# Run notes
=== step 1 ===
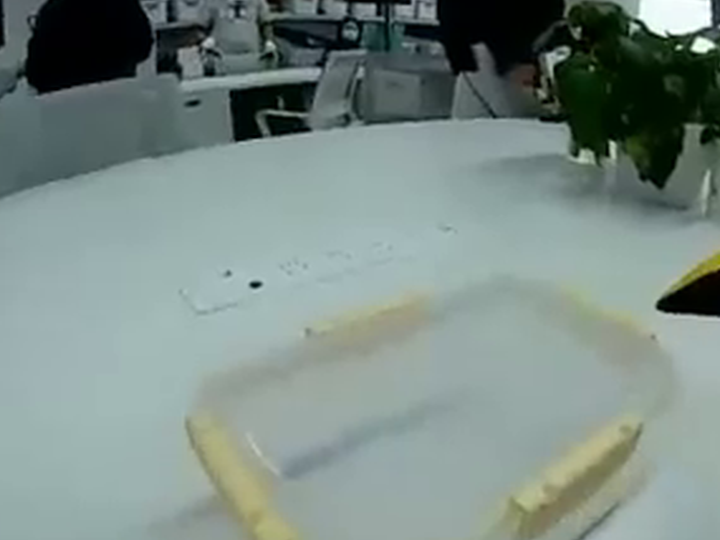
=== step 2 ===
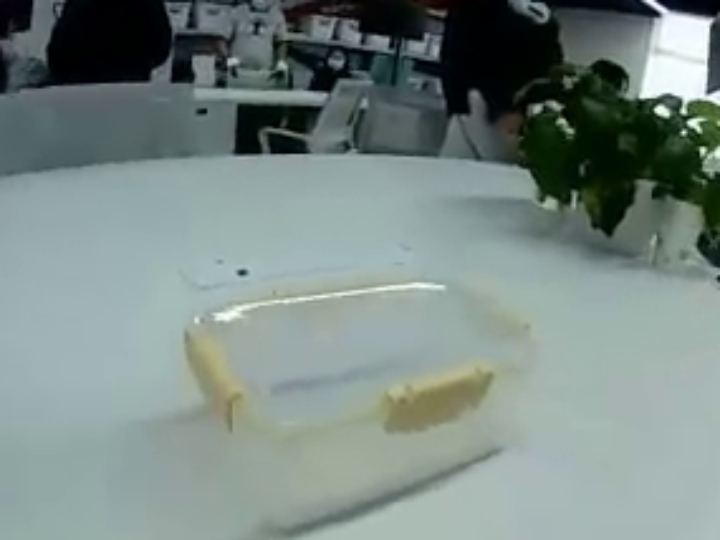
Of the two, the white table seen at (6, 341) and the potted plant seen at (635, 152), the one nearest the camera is the white table.
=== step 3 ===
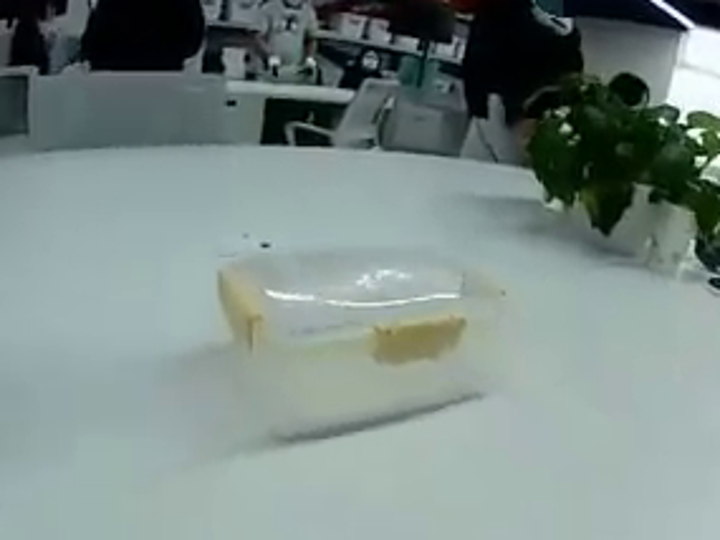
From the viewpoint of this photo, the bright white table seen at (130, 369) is 13.1 inches away.
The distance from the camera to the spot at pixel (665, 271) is 30.4 inches.
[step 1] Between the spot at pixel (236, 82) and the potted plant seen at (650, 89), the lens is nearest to the potted plant seen at (650, 89).
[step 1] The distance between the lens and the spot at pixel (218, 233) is 20.6 inches.
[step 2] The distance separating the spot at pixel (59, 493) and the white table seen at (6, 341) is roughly 7.1 inches.
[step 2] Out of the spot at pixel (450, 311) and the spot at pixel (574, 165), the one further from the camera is the spot at pixel (574, 165).
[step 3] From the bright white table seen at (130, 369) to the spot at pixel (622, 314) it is 20.0 inches.
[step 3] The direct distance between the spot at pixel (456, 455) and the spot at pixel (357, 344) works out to 3.6 inches.
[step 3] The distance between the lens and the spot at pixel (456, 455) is 11.8 inches.
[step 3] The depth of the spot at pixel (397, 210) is 31.1 inches.
